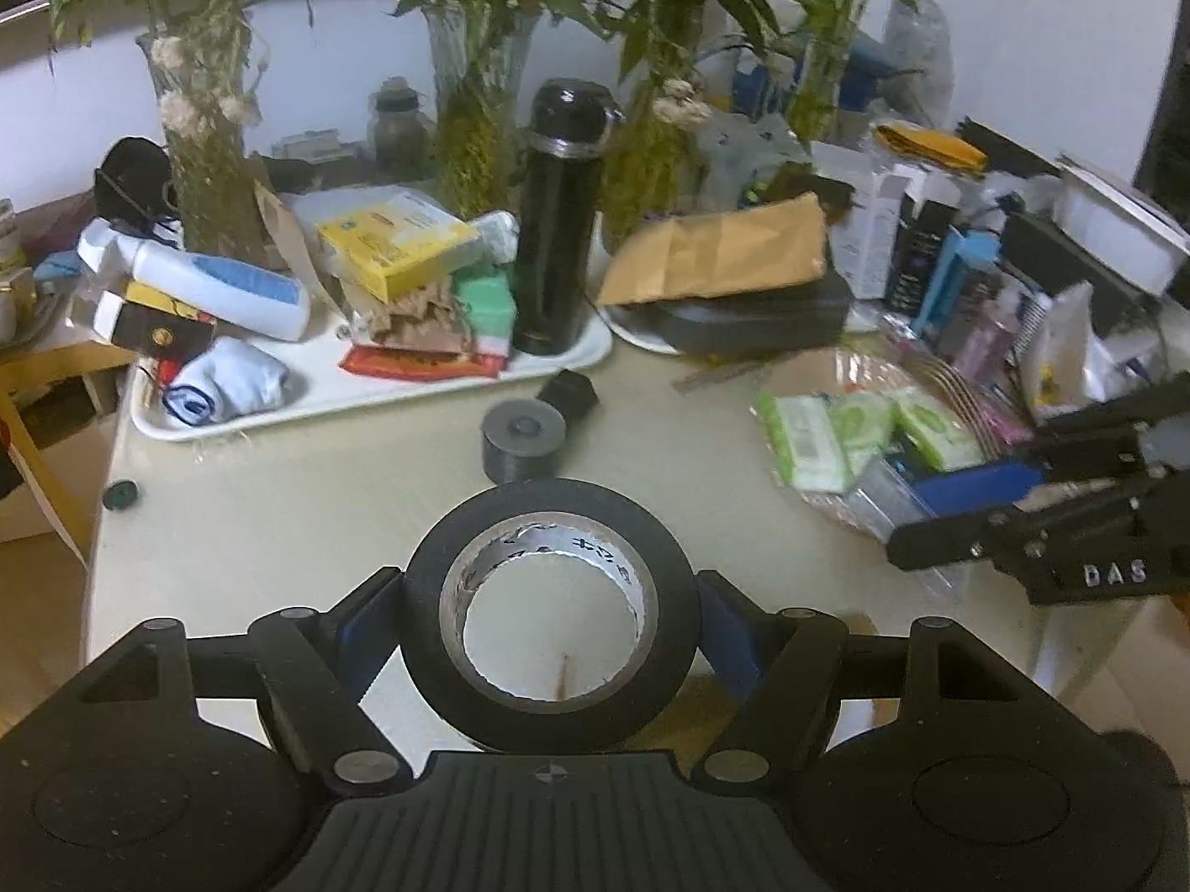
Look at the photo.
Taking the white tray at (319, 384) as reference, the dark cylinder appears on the right side in the photo.
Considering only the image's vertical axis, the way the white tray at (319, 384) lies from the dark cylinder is down.
